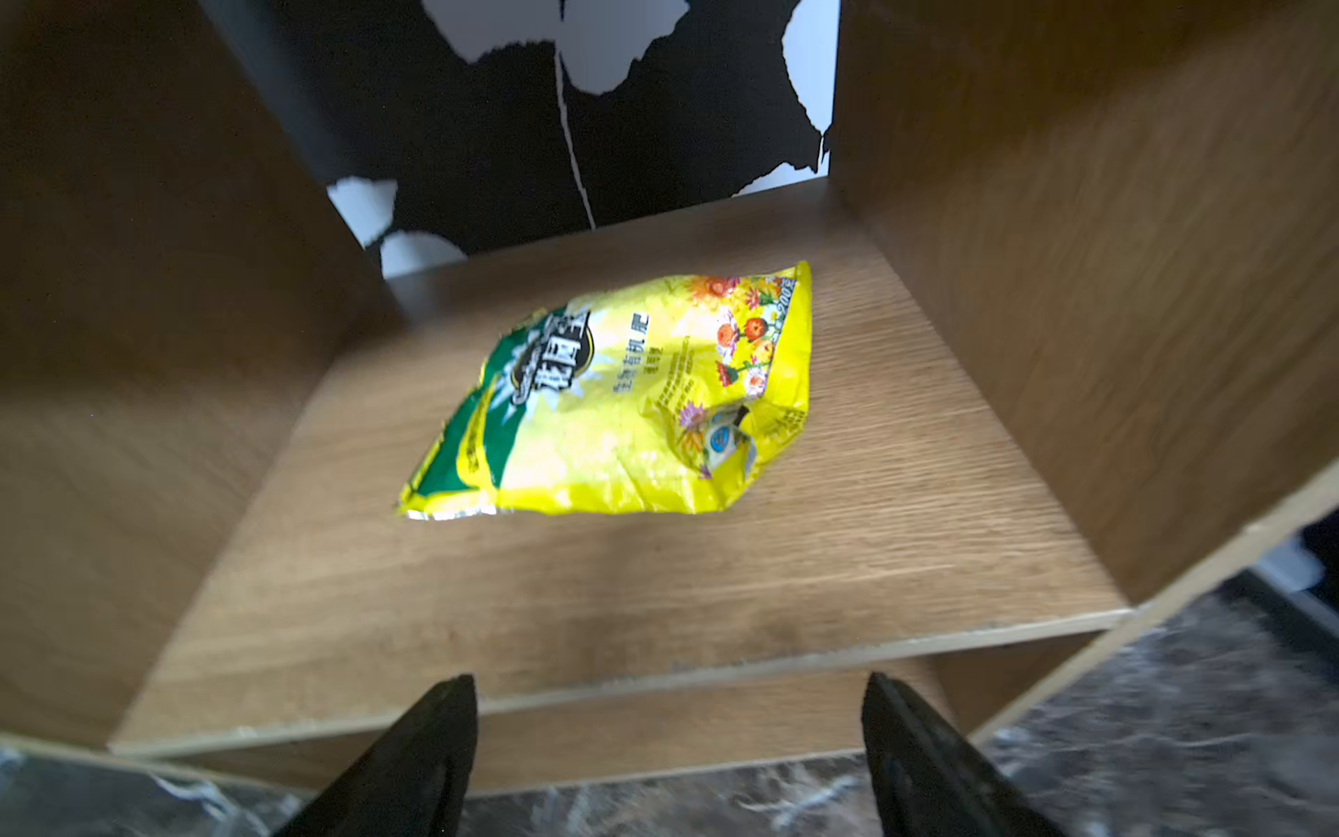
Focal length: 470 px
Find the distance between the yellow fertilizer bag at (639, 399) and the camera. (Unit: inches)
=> The estimated depth of the yellow fertilizer bag at (639, 399) from the camera is 6.4 inches.
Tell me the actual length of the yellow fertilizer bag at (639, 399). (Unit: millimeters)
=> Based on the photo, the length of the yellow fertilizer bag at (639, 399) is estimated at 141 millimeters.
